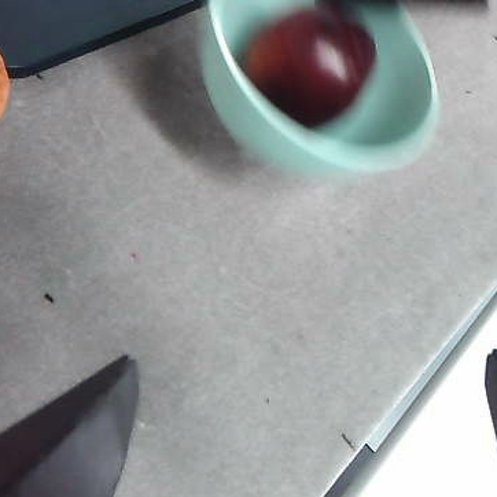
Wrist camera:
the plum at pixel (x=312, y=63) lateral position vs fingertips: Left by 0.002 m
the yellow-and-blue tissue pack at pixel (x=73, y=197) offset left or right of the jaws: Yellow-and-blue tissue pack not found
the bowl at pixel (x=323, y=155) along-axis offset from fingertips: 0.183 m
